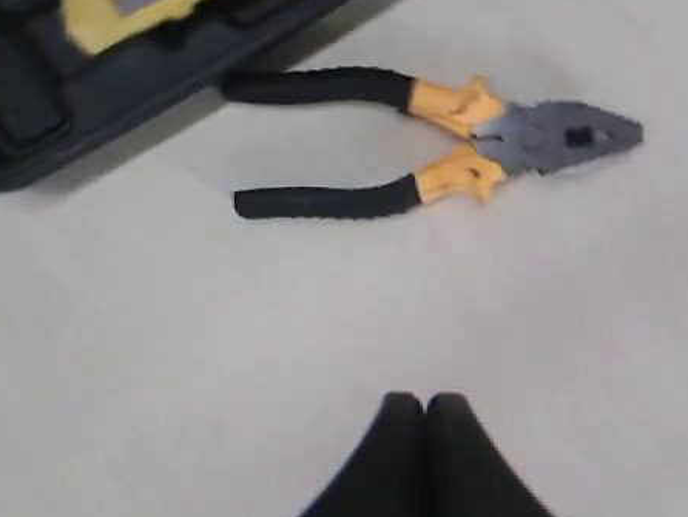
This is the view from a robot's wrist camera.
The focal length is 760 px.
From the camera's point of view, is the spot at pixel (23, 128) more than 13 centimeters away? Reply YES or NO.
YES
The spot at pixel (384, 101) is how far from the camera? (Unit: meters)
0.277 meters
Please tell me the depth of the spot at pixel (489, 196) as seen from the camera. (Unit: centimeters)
29.2 centimeters
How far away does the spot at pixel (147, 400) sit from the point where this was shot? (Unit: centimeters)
29.6 centimeters
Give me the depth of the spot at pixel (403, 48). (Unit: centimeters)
28.3 centimeters
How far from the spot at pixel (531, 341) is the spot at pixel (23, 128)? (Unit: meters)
0.203 meters
